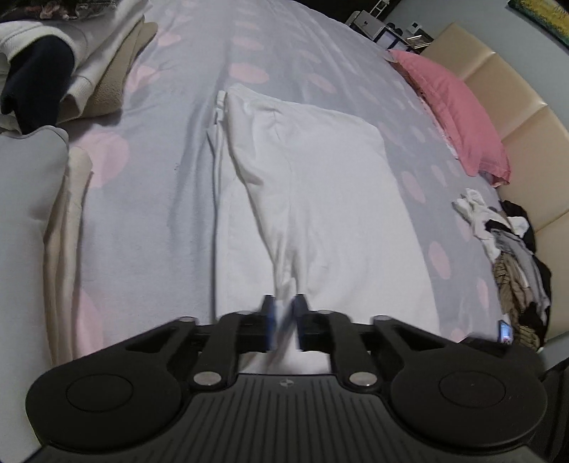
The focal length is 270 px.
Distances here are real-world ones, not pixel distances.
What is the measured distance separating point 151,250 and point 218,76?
0.269 m

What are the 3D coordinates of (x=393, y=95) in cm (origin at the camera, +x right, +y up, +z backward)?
(34.4, 46.2, -70.2)

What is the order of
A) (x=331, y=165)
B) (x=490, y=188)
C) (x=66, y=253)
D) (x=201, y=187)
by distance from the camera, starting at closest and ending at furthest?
1. (x=66, y=253)
2. (x=201, y=187)
3. (x=331, y=165)
4. (x=490, y=188)

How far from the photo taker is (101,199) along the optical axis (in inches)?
6.79

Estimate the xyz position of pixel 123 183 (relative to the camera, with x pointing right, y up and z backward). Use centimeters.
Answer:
(-13.5, 4.7, -18.7)

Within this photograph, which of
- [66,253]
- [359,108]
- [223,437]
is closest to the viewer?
[223,437]

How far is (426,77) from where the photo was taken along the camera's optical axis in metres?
0.872

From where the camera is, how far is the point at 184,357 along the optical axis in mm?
74

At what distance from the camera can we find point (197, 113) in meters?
0.258

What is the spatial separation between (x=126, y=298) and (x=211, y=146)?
16.7 centimetres

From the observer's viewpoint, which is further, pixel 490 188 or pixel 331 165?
pixel 490 188

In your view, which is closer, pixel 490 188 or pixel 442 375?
pixel 442 375

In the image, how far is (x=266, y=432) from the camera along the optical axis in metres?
0.044

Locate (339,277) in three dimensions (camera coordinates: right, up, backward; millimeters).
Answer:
(46, -32, -224)

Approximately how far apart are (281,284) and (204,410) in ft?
0.506

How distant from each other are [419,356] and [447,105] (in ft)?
3.663

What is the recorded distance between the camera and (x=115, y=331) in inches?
5.66

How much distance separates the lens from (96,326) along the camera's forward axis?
0.138 meters

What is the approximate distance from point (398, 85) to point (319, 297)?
979mm

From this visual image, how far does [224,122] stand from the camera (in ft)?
0.859

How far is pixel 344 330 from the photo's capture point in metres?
0.087

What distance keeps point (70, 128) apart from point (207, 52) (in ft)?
0.853

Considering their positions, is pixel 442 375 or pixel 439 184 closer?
pixel 442 375
